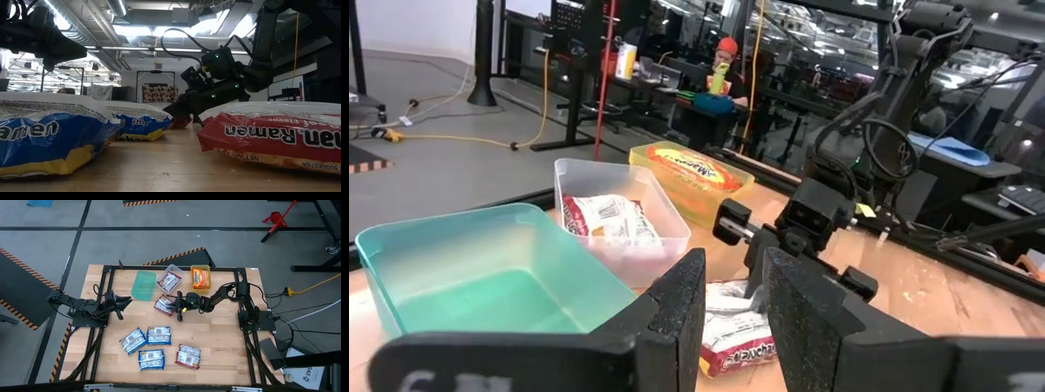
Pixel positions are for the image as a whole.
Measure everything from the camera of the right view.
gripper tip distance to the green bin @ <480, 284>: 29.5 centimetres
